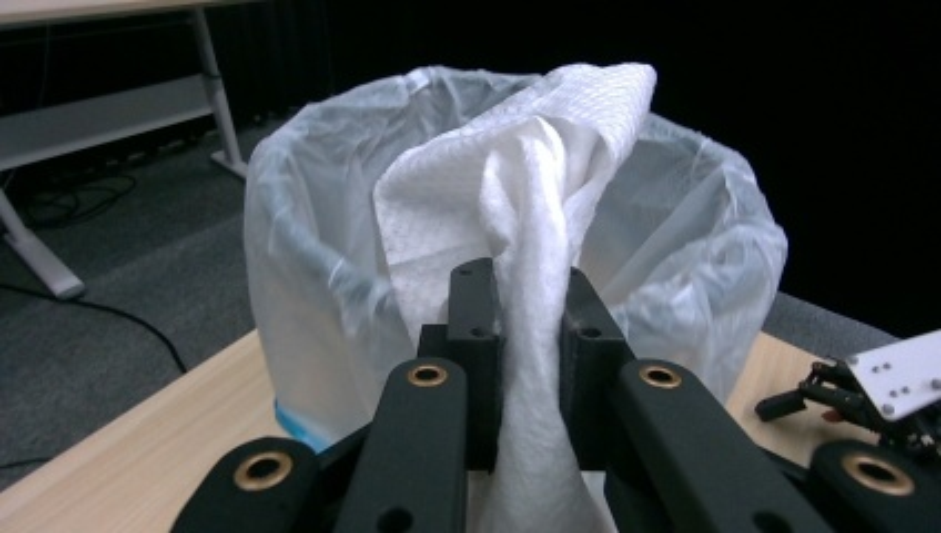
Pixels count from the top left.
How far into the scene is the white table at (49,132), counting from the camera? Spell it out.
One hundred fifty-four centimetres.

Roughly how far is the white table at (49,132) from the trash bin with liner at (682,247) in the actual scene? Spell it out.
One hundred ninety-nine centimetres.

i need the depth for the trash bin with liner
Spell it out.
Twenty-five centimetres.

